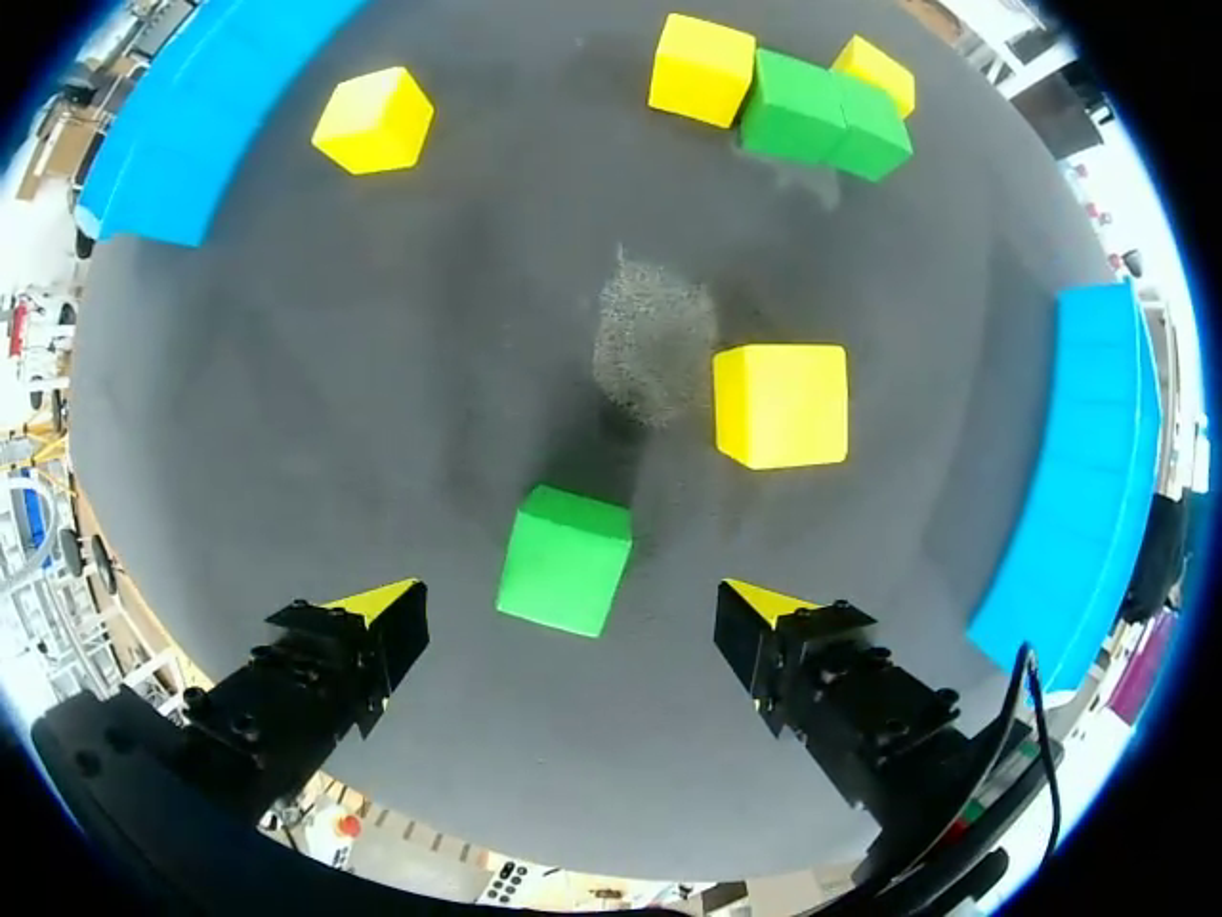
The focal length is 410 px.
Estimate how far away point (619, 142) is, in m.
0.103
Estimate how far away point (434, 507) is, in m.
0.123
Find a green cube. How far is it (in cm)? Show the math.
Pixel: (564, 558)
Opposite edges: (506, 544), (620, 577)
Span in the image = √((620 - 506)² + (577 - 544)²) = 119 px
Physical span ≈ 2.8 cm
Depth = focal length · physical span / span in the image = 410 · 2.8 / 119 = 9.6 cm
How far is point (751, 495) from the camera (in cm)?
11.7
